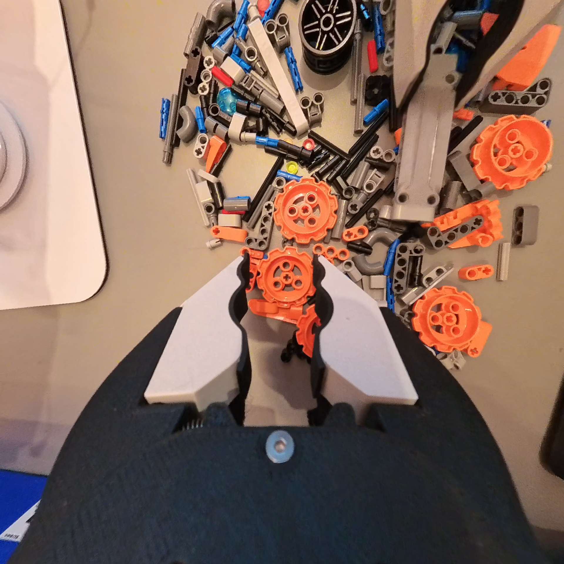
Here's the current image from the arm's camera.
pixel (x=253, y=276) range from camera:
161 millimetres.
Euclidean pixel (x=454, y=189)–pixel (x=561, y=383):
145 millimetres.
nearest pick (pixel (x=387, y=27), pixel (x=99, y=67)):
Pixel (x=387, y=27).
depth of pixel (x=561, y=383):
153 millimetres.
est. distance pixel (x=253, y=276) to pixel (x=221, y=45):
146 millimetres.
